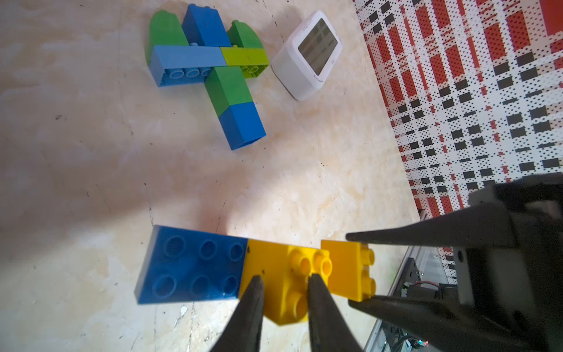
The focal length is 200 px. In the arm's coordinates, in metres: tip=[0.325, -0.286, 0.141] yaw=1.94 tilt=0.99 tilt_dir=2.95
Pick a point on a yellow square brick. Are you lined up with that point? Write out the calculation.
Yellow square brick: pixel (280, 275)
Spot straight below the gripper: (284, 285)
Offset right in the picture ≈ -0.005 m
Offset up in the picture ≈ 0.005 m
Picture right, in the arm's axes = (cos(yaw), sin(yaw)) = (cos(1.94), sin(1.94)) = (-0.361, 0.933)
Picture up, in the arm's axes = (-sin(yaw), cos(yaw)) = (-0.933, -0.361)
Move = offset right × picture right + offset up × picture up = -0.005 × (-0.361, 0.933) + 0.005 × (-0.933, -0.361) = (-0.003, -0.006) m
New position = tip + move = (0.325, -0.286) + (-0.003, -0.006) = (0.322, -0.292) m
Distance to move = √((-0.003)² + (-0.006)²) = 0.007 m
Lined up (within 0.02 m)? 0.007 < 0.02, so yes
